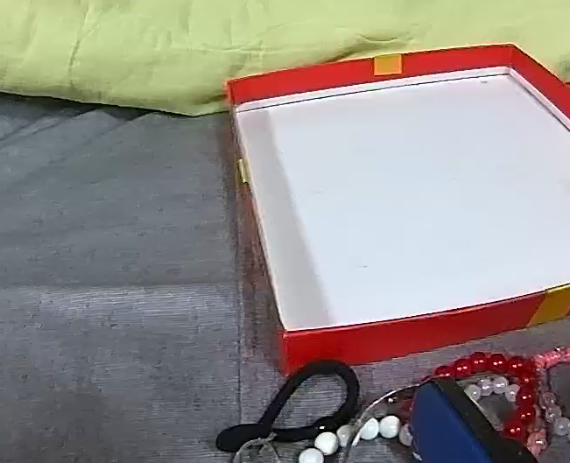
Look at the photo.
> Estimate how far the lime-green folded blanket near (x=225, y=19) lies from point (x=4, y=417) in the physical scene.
13.8 in
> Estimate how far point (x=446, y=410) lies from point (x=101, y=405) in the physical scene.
6.9 in
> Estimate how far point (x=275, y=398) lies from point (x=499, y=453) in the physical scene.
5.8 in
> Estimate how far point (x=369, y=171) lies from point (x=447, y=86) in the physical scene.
5.8 in
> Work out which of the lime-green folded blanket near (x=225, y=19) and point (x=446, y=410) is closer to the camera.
point (x=446, y=410)
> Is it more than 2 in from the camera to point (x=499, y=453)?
yes
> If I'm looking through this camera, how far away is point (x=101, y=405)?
8.8 in
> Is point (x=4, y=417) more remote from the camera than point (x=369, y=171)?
no
